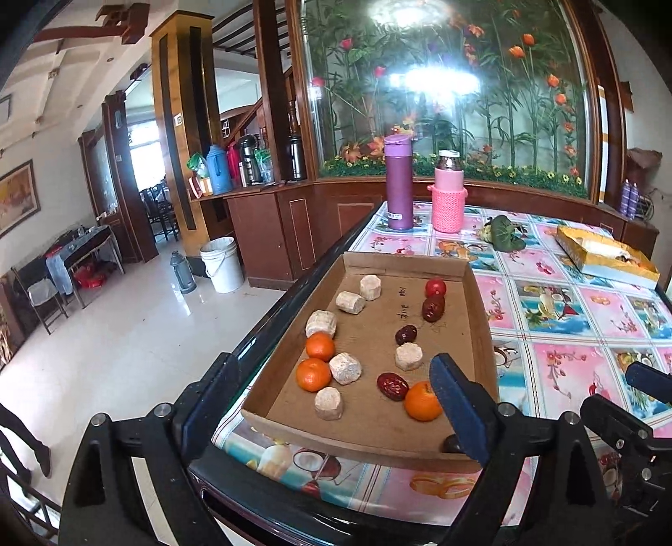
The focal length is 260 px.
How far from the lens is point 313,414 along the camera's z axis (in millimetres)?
215

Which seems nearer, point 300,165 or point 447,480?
point 447,480

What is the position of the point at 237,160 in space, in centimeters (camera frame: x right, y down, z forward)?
(-72.3, -91.2, 167.2)

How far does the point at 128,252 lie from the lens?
286.3 cm

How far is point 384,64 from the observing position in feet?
3.382

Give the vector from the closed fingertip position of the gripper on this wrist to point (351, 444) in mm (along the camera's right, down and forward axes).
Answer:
(11, 77, 22)

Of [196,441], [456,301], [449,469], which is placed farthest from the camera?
[456,301]

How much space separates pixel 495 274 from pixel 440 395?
1.214 ft

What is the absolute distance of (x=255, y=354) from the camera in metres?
0.290

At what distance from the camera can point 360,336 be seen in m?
0.298

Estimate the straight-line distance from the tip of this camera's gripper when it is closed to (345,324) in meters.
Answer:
0.192

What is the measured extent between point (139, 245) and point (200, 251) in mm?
1929

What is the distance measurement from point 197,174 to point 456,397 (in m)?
2.094

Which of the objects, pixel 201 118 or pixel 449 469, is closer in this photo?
pixel 449 469

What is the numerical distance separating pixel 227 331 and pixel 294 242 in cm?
72.0

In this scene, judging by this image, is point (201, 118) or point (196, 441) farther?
point (201, 118)

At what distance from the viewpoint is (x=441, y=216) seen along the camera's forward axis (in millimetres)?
535

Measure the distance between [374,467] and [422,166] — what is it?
147.4 cm

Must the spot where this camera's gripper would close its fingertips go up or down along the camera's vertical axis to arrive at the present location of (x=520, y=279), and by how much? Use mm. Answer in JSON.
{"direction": "up", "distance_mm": 41}

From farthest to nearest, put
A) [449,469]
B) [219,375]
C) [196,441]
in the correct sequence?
[449,469]
[219,375]
[196,441]

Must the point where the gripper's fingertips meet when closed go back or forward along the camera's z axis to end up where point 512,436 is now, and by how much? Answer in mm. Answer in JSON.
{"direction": "back", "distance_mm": 79}

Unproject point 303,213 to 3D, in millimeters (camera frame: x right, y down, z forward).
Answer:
(-201, -433, 1581)

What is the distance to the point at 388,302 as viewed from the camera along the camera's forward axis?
0.347 metres

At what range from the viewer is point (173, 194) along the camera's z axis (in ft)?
6.139

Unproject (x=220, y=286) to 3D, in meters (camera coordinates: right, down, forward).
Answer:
(-0.901, 0.028, 1.898)

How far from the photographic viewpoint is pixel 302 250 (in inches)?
66.96

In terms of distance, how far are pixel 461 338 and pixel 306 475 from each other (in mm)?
221
